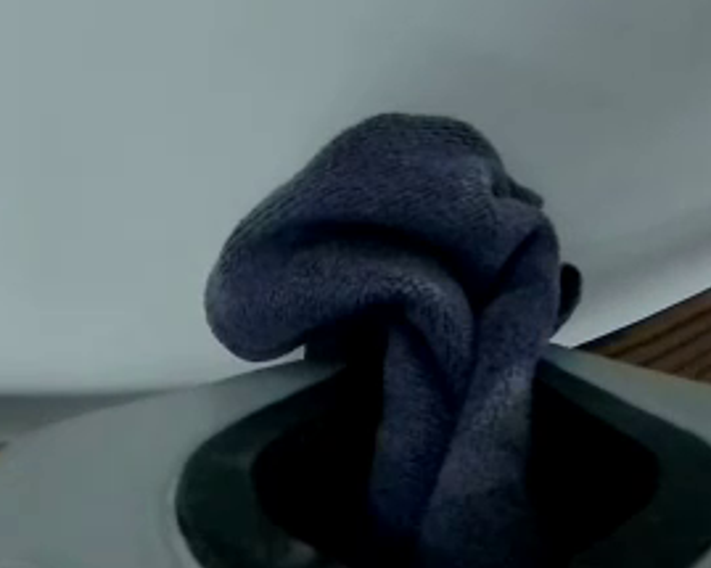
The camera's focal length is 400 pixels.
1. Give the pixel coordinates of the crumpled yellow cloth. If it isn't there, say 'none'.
none
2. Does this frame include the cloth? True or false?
True
